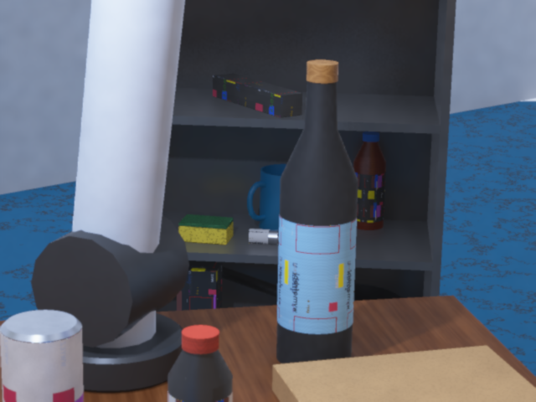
> Between the point at x=125, y=387 and the bottle @ x=200, y=368, which is nearer the lens?
the bottle @ x=200, y=368
> What's nearer the camera in this picture, the point at x=102, y=293 or the point at x=229, y=54?
the point at x=102, y=293
> Is it the point at x=81, y=275 or the point at x=247, y=169 that's farther from the camera?
the point at x=247, y=169
> Where along the depth axis is the point at x=307, y=49, counting from the camera? Report lengths in metres. A rough figure will do.
2.4 meters
> I'm checking: the point at x=376, y=368 further than 0.74 meters from the camera? Write 1 for yes and 0 for no.
1
> Distance, the bottle @ x=200, y=368 to the point at x=307, y=49? Report lengths in metres. A rough figure will do.
1.4 meters
